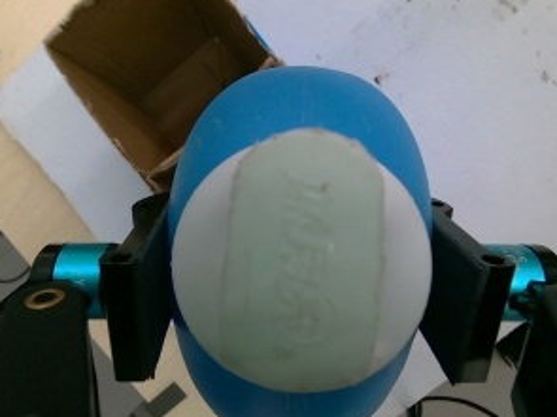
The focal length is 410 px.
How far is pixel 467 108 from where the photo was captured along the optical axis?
38.2 centimetres

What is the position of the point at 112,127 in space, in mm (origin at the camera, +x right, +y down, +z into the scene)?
(-101, -49, 243)

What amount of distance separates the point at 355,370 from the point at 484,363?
0.031 m

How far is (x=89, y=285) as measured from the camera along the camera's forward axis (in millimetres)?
82

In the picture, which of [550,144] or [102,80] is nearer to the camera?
[102,80]

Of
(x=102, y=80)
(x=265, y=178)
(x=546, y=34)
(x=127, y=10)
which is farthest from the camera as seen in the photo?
(x=546, y=34)

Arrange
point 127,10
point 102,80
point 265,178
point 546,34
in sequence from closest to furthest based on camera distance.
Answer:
point 265,178 < point 127,10 < point 102,80 < point 546,34

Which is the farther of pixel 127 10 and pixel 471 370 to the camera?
pixel 127 10

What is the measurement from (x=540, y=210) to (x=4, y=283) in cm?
133.1

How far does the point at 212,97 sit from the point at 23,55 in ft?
0.704

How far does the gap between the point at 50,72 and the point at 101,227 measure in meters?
0.167

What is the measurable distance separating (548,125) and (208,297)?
16.06 inches

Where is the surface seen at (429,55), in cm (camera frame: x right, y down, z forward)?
(13.6, -13.8, 38.1)

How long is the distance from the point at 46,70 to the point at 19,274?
3.230 ft

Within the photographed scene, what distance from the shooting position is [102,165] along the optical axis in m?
0.404

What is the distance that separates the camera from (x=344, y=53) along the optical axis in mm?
384

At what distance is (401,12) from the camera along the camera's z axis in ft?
1.245

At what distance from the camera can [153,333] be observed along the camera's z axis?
87mm

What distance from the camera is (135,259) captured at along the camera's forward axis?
7.9cm

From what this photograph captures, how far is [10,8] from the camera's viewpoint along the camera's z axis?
41.2 cm

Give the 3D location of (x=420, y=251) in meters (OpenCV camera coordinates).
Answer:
(0.026, 0.008, 0.077)

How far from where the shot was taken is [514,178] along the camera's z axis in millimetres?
384
